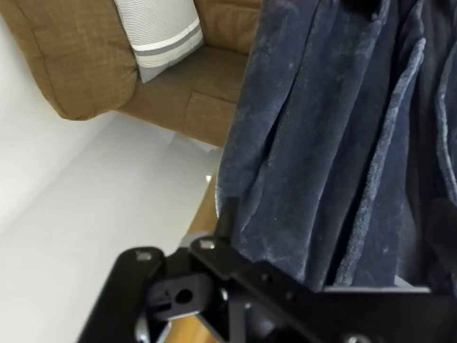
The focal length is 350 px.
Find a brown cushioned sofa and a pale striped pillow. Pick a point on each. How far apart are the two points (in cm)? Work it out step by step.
Brown cushioned sofa: at (80, 61), depth ≈ 115.7 cm
Pale striped pillow: at (161, 33), depth ≈ 121.2 cm
Offset in the image plane ≈ 27.7 cm
Depth offset = 121.2 - 115.7 = 5.5 cm
Straight-line distance = sqrt(offset in the image plane^2 + depth offset^2) = sqrt(27.7^2 + 5.5^2) = 28.2 cm
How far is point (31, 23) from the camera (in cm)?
100.6
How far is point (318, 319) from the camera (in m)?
0.074
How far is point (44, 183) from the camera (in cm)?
153.3
